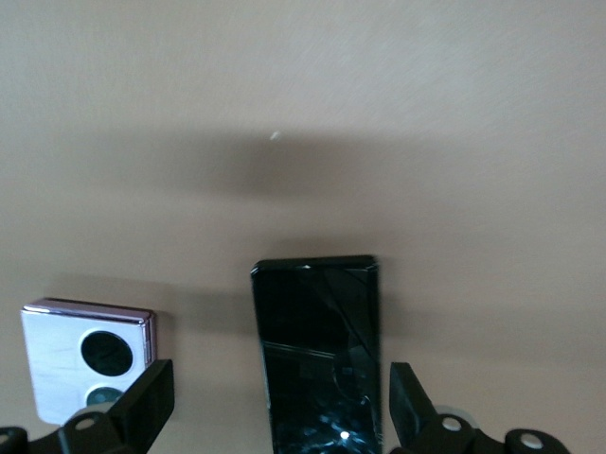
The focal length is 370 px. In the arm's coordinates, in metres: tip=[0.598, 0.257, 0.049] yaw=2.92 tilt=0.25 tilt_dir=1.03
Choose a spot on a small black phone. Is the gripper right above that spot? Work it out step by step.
Small black phone: pixel (316, 305)
Spot straight below the gripper: (293, 318)
Gap right in the picture ≈ 0.014 m
Gap up in the picture ≈ 0.008 m
Picture right, in the arm's axes = (cos(yaw), sin(yaw)) = (cos(2.92), sin(2.92)) = (-0.976, 0.220)
Picture up, in the arm's axes = (-sin(yaw), cos(yaw)) = (-0.220, -0.976)
Move = gap right × picture right + gap up × picture up = 0.014 × (-0.976, 0.220) + 0.008 × (-0.220, -0.976) = (-0.015, -0.005) m
Target = tip + move = (0.598, 0.257) + (-0.015, -0.005) = (0.583, 0.252) m
Length of the move = √((-0.015)² + (-0.005)²) = 0.016 m
Lined up (within 0.02 m)? 0.016 < 0.02, so yes
